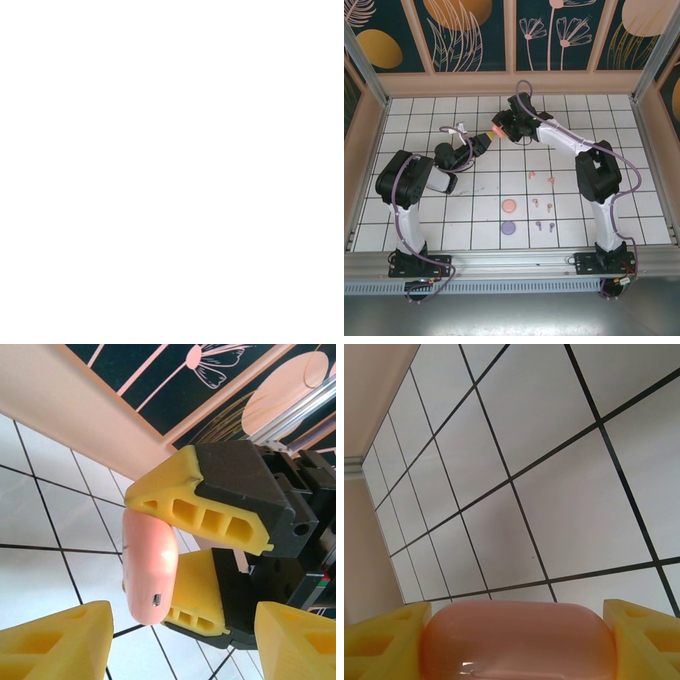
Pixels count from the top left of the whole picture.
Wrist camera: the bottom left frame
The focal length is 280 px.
Q: What distance is the case @ x=150, y=568 from the camera at, in mm? A rough figure will do.
A: About 116 millimetres.
Q: What's the distance from my viewpoint to the point at x=136, y=581, in mm? A rough figure will do.
A: About 120 millimetres.
Q: How far away from the viewer does the point at x=229, y=425 sit, in mm? A rough figure will do.
A: About 683 millimetres.
